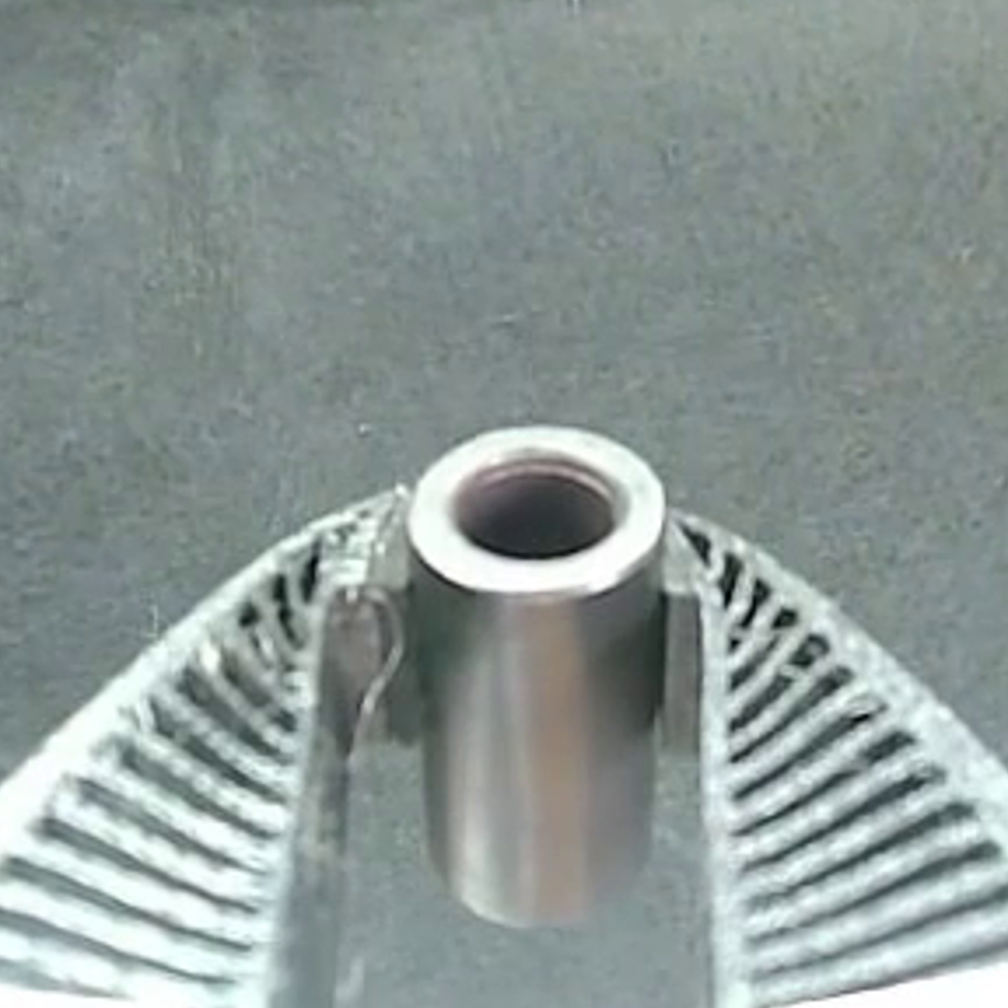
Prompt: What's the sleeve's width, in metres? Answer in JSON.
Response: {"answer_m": 0.021}

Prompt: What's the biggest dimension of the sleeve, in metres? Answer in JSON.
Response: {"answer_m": 0.043}

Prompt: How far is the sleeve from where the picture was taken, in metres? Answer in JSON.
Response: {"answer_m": 0.123}

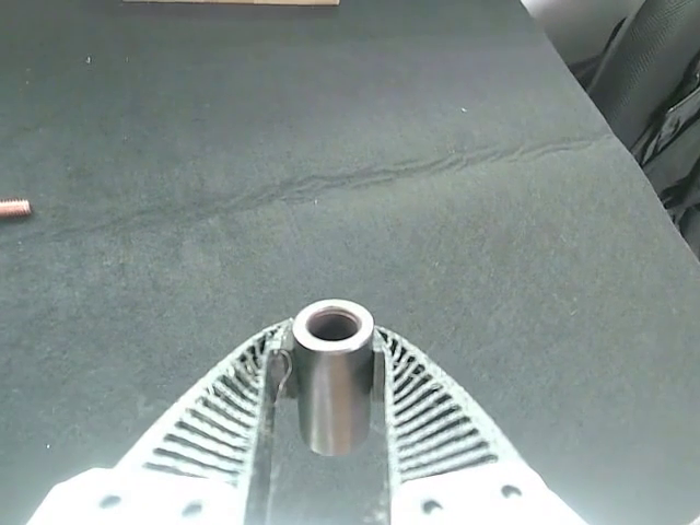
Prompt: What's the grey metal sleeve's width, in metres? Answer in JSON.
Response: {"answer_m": 0.019}

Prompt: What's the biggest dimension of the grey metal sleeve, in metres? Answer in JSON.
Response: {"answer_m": 0.043}

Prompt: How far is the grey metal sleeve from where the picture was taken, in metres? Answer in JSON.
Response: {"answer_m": 0.122}

